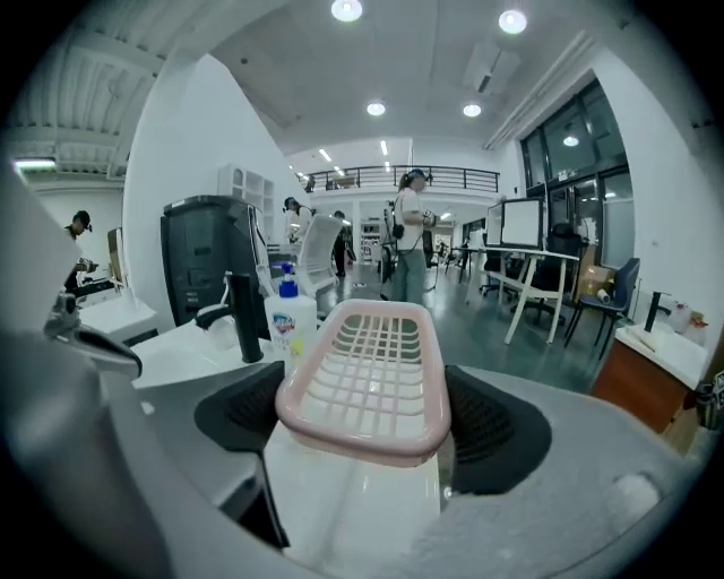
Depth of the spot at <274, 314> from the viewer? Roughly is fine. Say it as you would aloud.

Twenty-five centimetres.

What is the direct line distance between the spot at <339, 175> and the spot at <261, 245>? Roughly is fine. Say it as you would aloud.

Five hundred sixty-three centimetres.

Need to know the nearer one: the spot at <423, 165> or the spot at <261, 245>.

The spot at <261, 245>.

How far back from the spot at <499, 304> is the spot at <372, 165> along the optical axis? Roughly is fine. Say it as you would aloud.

Three hundred forty-one centimetres.

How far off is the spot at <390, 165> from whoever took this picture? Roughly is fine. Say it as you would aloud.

Five hundred nineteen centimetres.

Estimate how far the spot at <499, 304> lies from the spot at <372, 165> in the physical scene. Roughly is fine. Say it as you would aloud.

Five hundred eighty-three centimetres.

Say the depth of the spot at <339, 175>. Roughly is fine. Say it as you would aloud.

Five hundred fifty-one centimetres.

